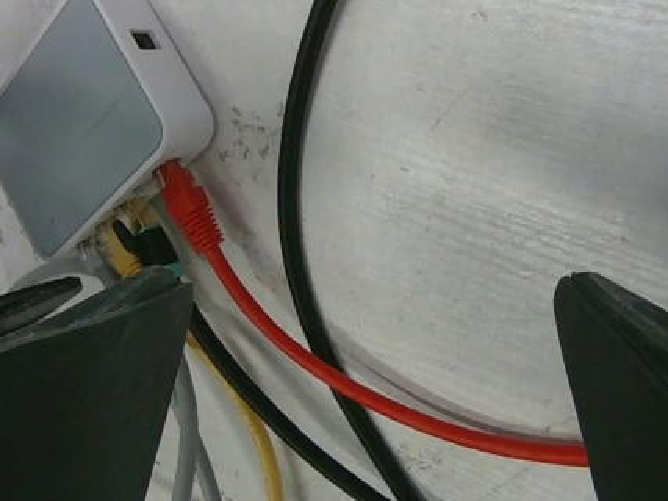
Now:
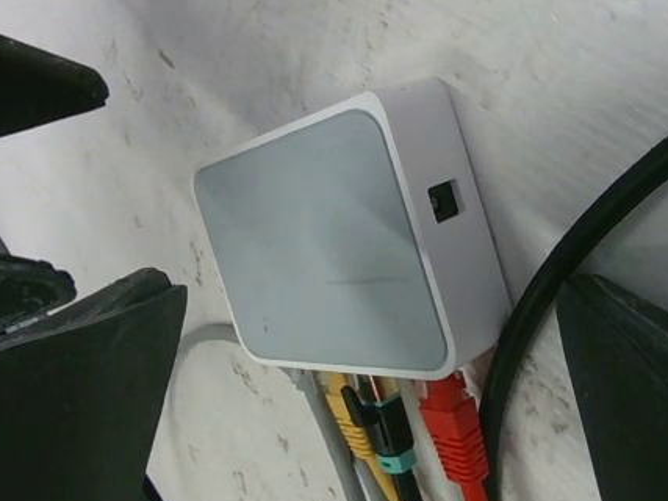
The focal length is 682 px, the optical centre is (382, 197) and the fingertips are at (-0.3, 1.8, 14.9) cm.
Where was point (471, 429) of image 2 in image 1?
[204, 204]
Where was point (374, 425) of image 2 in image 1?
[143, 249]
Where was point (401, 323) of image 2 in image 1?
[129, 127]
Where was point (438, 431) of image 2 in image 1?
[180, 214]
